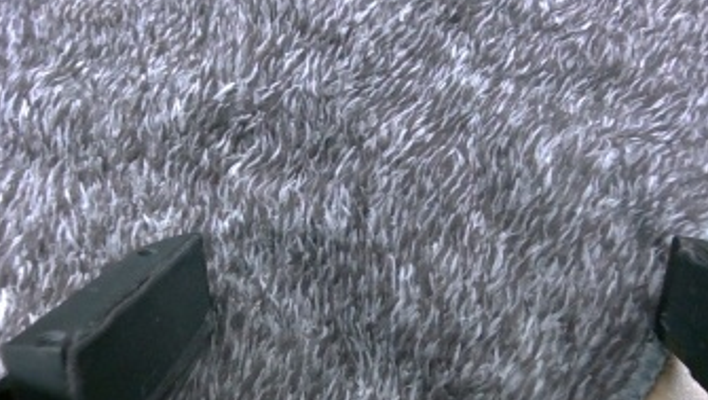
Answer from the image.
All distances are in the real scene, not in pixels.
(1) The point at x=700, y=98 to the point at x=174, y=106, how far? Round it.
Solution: 12 cm
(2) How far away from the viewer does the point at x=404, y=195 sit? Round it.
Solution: 10 cm
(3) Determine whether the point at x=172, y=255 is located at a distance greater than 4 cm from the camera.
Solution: Yes
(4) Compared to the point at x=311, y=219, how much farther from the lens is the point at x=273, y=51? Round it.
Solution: 2 cm
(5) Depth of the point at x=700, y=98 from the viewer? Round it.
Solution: 10 cm
